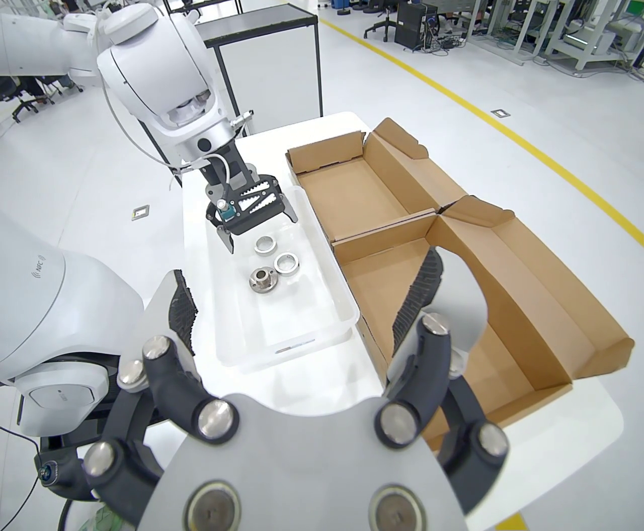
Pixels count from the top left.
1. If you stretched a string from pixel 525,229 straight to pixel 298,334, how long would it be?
About 55.5 cm apart.
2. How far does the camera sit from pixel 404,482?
4.9 cm from the camera.
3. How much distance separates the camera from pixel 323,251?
That's 42.7 cm.
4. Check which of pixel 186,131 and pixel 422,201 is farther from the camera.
I'd go with pixel 422,201.
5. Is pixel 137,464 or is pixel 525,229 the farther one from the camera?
It would be pixel 525,229.
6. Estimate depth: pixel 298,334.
41.6 cm.
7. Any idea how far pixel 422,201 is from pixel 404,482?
I get 52.5 cm.
